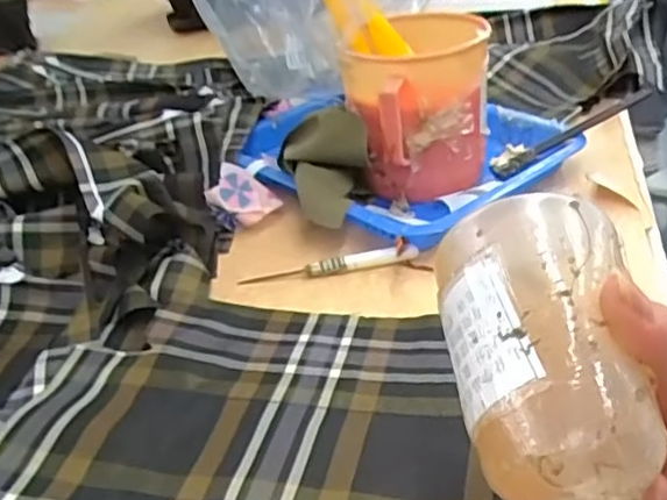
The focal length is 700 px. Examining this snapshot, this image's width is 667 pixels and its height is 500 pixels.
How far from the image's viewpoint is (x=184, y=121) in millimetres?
647

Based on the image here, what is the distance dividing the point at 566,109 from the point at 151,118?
1.292 ft

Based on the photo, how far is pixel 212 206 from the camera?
22.23 inches

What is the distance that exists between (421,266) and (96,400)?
226 millimetres

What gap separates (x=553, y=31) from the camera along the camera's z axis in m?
0.848

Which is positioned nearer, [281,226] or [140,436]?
[140,436]

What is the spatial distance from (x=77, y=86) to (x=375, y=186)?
1.413 ft

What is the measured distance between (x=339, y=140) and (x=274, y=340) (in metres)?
0.179

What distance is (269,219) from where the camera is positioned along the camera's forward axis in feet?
1.837

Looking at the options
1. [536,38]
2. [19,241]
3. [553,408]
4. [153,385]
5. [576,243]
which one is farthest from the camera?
[536,38]

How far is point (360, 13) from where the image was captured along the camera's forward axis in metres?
0.578

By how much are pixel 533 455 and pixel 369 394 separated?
19.9cm

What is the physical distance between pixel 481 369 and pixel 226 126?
48.0 centimetres

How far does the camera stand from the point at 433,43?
561 mm

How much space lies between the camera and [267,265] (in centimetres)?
51.3

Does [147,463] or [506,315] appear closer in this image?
[506,315]

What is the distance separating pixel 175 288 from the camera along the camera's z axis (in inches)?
18.77

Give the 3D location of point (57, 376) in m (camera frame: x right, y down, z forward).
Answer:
(-0.165, 0.076, 0.429)

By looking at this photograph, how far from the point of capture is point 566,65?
2.395 feet

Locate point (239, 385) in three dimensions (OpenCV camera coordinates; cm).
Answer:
(-5.4, 7.9, 40.9)

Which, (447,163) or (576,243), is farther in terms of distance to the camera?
(447,163)

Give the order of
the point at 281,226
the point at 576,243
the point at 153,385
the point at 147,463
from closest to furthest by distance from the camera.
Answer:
the point at 576,243, the point at 147,463, the point at 153,385, the point at 281,226

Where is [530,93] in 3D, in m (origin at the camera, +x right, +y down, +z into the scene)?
(0.202, -0.160, 0.706)
